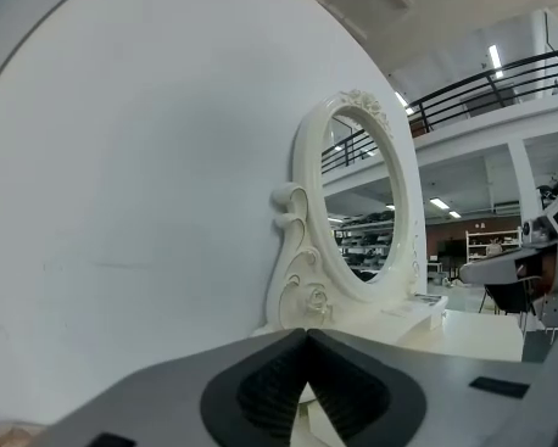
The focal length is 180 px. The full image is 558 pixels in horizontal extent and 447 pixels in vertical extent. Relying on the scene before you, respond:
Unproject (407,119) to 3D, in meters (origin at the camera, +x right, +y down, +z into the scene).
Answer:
(0.863, -0.744, 0.998)

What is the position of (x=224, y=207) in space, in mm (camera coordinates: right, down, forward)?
(-101, -30, 342)

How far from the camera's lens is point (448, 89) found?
1.988 metres

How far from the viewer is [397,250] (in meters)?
0.582

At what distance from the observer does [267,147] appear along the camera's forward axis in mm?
400

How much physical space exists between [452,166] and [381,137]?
10.500 feet

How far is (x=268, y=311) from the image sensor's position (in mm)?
333

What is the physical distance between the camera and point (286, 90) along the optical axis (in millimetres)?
449

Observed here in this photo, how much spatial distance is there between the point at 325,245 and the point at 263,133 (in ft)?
0.942

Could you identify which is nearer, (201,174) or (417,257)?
(201,174)

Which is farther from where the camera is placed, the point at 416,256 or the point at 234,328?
the point at 416,256

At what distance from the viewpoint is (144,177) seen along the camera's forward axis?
0.919 feet

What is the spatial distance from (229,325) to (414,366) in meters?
0.335

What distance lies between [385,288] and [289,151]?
476 millimetres

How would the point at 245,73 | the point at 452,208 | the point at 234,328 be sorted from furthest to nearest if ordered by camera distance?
the point at 452,208 > the point at 245,73 > the point at 234,328

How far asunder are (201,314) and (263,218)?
8.50 inches

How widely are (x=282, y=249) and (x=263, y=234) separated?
5.1 cm

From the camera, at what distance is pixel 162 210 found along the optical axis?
29.0 centimetres

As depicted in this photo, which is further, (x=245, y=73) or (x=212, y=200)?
(x=245, y=73)

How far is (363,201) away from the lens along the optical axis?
146.41 inches

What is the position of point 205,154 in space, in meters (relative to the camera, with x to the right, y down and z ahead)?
(-0.141, -0.131, 0.335)

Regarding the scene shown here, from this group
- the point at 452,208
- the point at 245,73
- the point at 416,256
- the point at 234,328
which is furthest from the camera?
the point at 452,208

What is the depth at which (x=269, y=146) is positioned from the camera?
1.327 feet
